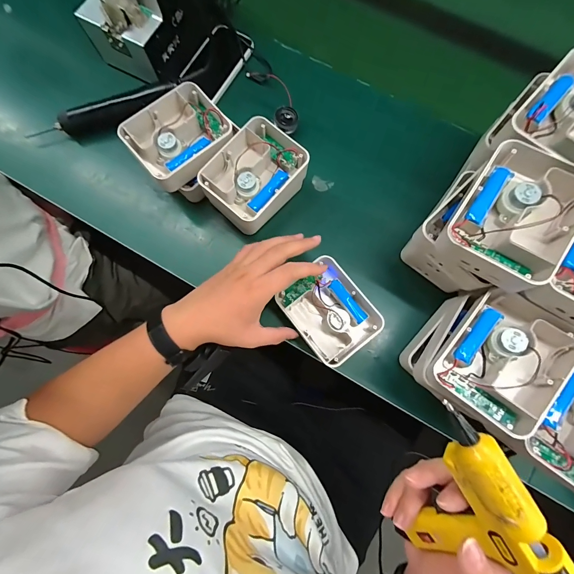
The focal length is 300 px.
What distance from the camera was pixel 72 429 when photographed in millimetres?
350

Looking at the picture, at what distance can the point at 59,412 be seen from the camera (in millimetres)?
344

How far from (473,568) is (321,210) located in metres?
0.423

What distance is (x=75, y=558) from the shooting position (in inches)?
7.65

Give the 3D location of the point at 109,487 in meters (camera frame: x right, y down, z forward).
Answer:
(-0.152, 0.171, 0.258)

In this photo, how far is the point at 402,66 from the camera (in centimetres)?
54.3

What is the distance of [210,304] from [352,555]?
0.451 metres

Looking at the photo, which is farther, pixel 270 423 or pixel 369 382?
pixel 270 423

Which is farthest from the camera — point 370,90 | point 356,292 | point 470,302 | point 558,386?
point 370,90

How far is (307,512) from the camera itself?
388 mm

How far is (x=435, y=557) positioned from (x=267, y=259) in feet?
1.081

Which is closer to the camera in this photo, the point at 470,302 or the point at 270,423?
the point at 470,302

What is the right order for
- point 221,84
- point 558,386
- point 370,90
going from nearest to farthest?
point 558,386
point 221,84
point 370,90

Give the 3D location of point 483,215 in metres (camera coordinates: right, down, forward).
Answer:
(0.195, -0.071, 0.300)

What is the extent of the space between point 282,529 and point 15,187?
0.641 metres

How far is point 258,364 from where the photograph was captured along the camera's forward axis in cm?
59.8

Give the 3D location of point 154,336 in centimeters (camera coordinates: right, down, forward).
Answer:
(-15.2, 5.7, 34.6)

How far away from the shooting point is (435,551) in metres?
0.266

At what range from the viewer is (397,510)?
28.3 centimetres

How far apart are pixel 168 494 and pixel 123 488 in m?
0.039

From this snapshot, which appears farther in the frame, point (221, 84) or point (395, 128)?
point (395, 128)

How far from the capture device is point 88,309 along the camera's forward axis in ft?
1.796

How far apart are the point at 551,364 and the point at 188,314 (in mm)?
398
